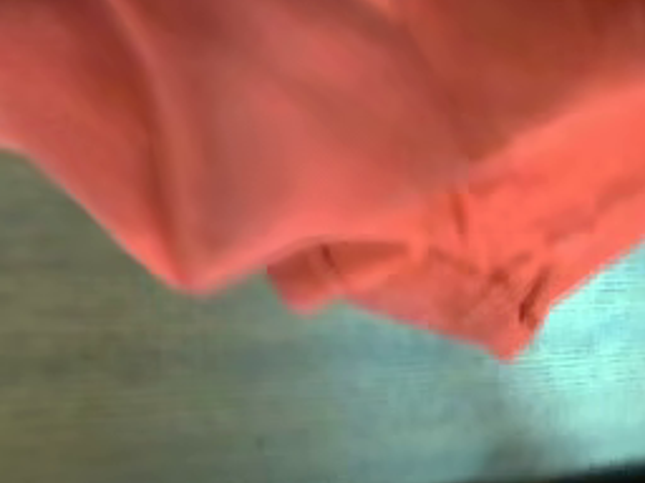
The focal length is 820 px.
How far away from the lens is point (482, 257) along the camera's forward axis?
0.198 metres

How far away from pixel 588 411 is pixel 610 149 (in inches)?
3.81

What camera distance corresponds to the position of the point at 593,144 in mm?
186

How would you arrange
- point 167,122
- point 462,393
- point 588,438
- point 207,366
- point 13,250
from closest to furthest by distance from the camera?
point 167,122, point 13,250, point 207,366, point 462,393, point 588,438

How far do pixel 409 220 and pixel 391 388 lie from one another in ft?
0.192

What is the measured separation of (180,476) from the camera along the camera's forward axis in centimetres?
21.4

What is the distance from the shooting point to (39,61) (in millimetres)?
134

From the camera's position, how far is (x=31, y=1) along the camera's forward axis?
131 millimetres

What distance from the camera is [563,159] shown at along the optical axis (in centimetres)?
18.6

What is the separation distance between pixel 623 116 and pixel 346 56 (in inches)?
2.77

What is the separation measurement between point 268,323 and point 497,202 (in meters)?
0.061

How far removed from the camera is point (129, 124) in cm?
14.1

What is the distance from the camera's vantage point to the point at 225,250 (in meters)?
0.152

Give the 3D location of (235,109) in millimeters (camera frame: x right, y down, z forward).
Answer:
(-15, -23, 144)

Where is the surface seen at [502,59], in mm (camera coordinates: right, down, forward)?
(35, -36, 158)

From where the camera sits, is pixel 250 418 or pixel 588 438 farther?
pixel 588 438

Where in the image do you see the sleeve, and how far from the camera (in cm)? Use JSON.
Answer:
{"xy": [341, 71], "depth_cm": 14.8}

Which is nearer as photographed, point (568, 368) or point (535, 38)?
point (535, 38)
